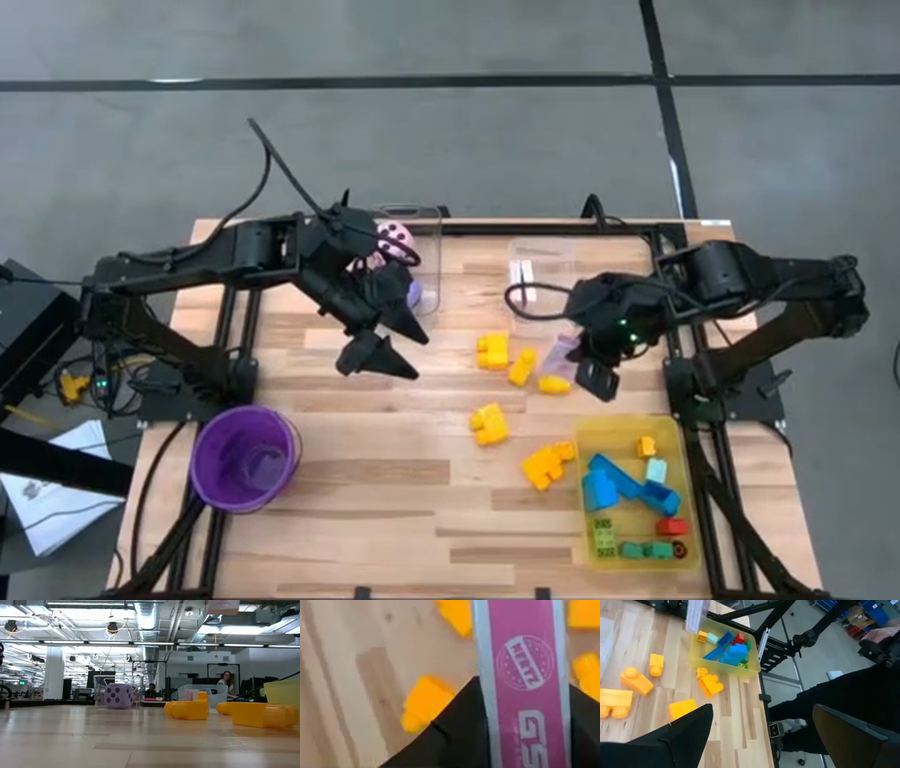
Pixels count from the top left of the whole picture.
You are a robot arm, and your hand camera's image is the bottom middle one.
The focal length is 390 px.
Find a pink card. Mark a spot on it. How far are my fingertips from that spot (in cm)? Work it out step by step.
Where the fingertips would meet: pixel (523, 695), depth: about 10.9 cm
Pink card: pixel (523, 698), depth: about 8.1 cm
Forward = object depth - fingertip depth = 8.1 - 10.9 = -2.8 cm
Right of the fingertips: about -0.3 cm
Down from the fingertips: about -0.4 cm
Straight-line distance = sqrt(forward^2 + right^2 + down^2) = sqrt((-2.8)^2 + (-0.3)^2 + (-0.4)^2) = 2.8 cm
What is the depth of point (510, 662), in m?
0.080
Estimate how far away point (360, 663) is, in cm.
43.8
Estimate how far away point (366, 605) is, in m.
0.443
